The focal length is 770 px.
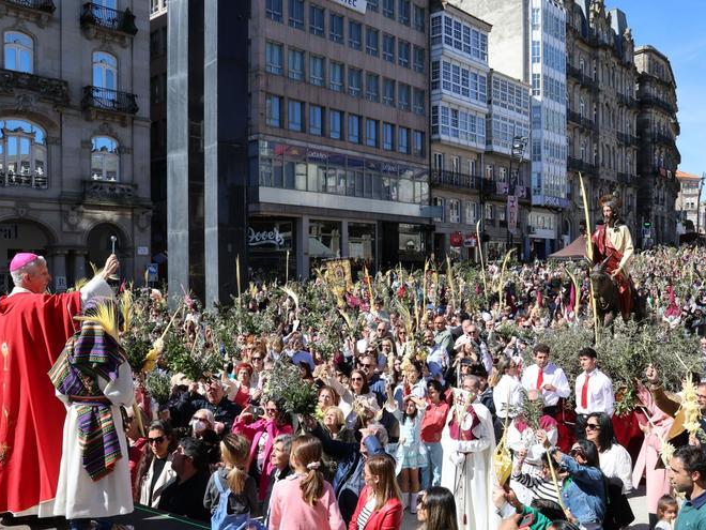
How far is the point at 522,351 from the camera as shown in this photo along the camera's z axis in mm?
10992

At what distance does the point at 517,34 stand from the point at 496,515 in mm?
56927

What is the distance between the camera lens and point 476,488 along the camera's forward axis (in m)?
6.50

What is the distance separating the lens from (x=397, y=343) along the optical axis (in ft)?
40.5

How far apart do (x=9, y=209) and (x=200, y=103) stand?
1725 cm

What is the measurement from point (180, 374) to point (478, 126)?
45.4m

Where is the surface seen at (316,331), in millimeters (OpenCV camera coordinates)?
(-641, 1162, 13633)

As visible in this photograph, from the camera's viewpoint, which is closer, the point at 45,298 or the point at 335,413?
the point at 45,298

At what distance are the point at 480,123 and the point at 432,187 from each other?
7.18m

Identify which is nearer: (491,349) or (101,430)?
(101,430)

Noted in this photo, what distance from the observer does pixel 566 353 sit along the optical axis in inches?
396

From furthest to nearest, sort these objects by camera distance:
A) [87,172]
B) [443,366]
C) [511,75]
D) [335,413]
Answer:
[511,75], [87,172], [443,366], [335,413]

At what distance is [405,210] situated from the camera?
4502cm

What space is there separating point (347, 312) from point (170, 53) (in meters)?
6.16

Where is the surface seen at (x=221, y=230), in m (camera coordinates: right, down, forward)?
(-2.49, -0.65, 14.96)

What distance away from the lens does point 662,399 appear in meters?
6.90

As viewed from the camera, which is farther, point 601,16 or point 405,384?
point 601,16

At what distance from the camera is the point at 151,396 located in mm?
8226

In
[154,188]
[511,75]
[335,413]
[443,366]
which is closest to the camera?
[335,413]

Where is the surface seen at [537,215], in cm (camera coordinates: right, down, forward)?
(1439, -384, 5969)

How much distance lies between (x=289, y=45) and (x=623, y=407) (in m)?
32.4

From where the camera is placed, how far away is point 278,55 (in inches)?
1475

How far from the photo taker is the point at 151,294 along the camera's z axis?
60.2 feet
